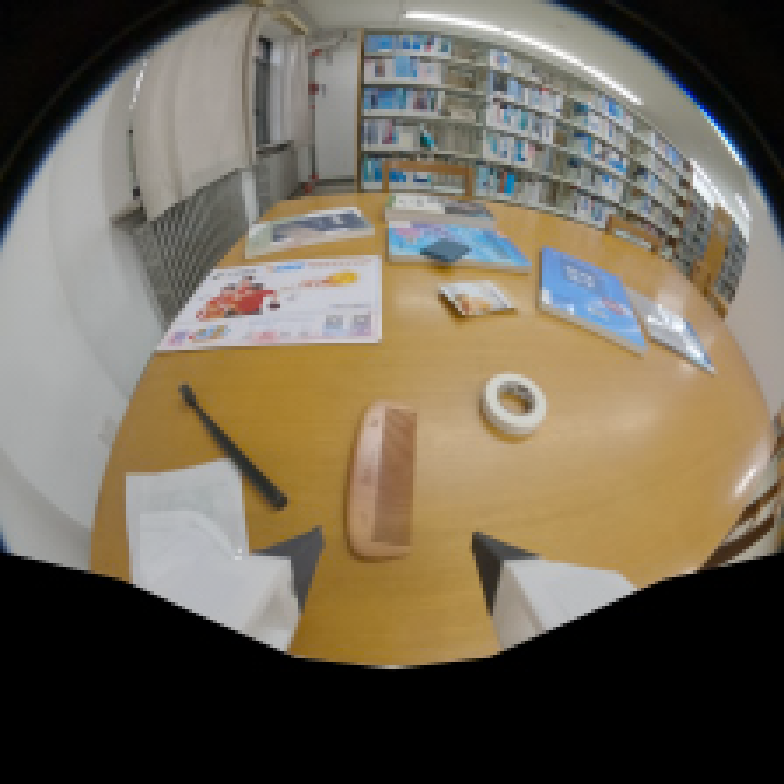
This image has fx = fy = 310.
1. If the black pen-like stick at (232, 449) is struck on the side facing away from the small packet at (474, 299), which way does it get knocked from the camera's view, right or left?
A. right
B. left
A. right
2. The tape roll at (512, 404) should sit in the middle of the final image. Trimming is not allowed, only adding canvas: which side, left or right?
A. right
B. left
A. right
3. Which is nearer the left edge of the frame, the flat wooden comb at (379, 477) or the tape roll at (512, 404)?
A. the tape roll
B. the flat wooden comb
B. the flat wooden comb
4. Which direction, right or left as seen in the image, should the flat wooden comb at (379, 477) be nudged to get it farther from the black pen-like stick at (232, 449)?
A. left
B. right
B. right
